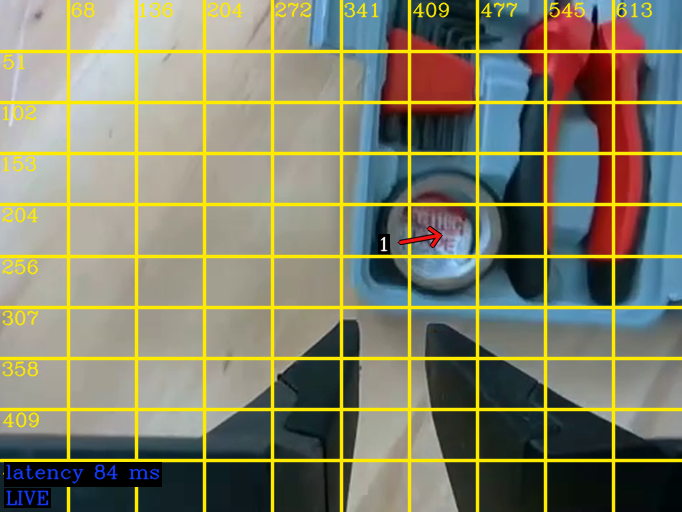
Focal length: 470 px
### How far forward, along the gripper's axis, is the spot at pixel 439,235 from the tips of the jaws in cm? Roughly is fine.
about 7 centimeters

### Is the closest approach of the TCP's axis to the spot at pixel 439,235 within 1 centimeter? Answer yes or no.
no

